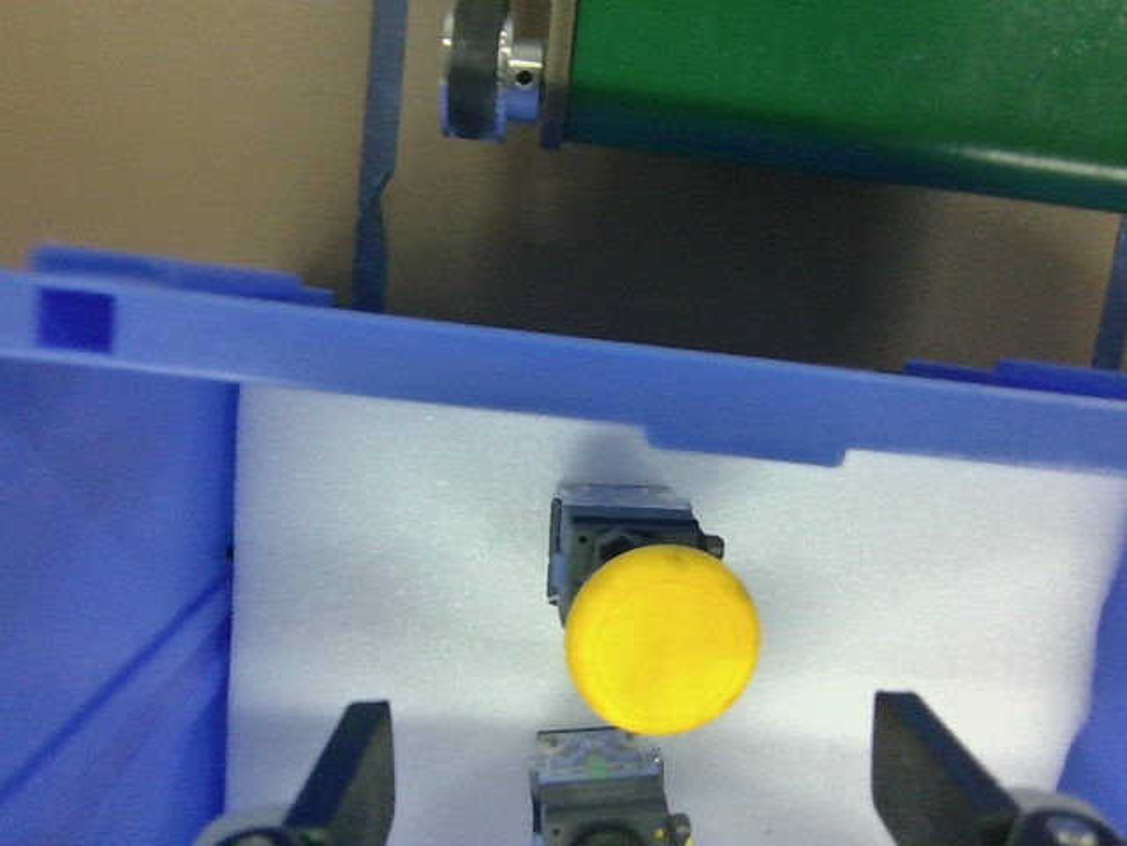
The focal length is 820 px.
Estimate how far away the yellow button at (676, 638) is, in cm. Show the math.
True span ≈ 3.8 cm
Endpoints: (568, 650), (758, 629)
Span in the image = sqrt((758 - 568)^2 + (650 - 629)^2) = 191 px
Distance = focal length * true span / span in the image = 820 * 3.8 / 191 = 16.3 cm
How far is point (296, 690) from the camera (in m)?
0.240
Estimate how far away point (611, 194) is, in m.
0.250
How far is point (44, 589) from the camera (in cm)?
15.4
